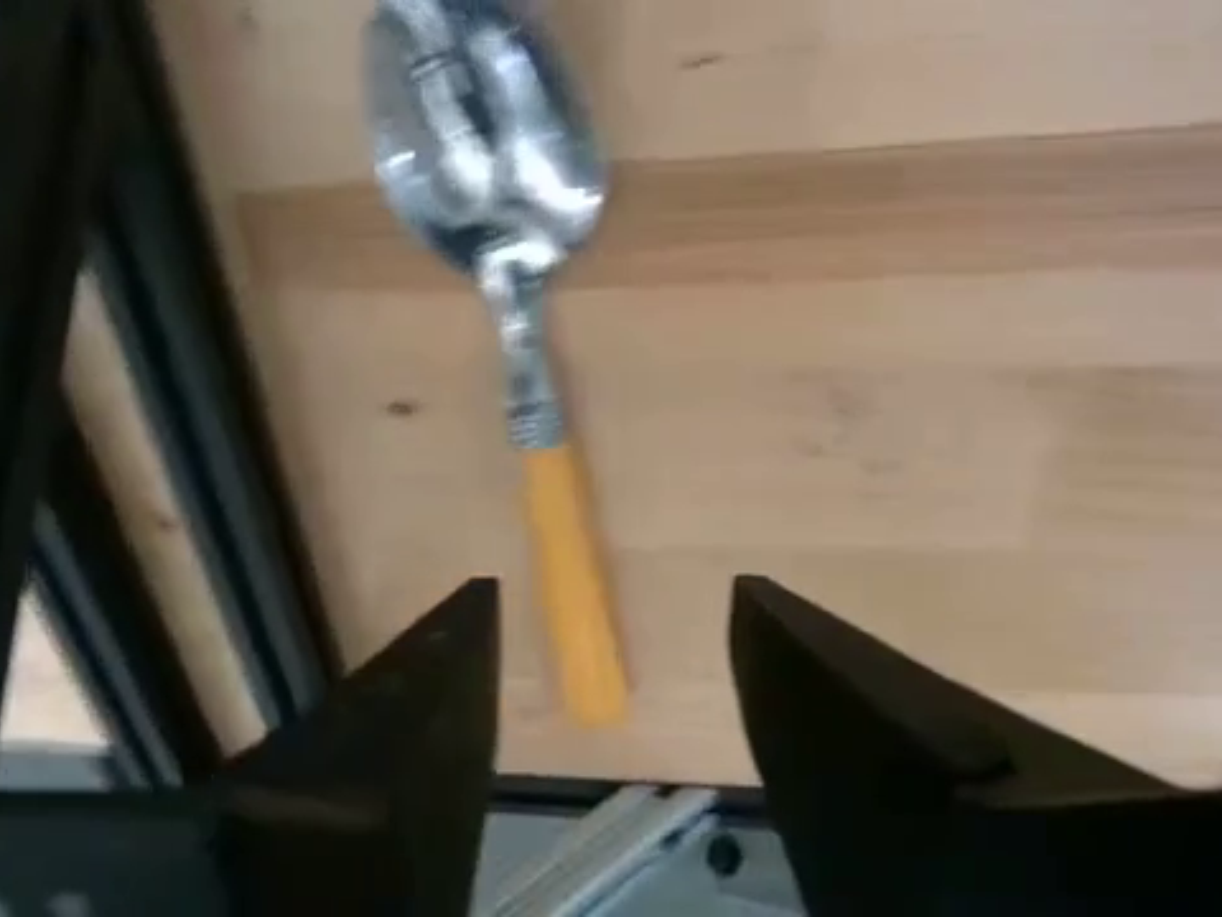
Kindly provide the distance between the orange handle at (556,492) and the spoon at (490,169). about 8.5cm
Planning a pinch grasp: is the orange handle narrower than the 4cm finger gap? yep
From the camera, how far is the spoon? about 17.0cm
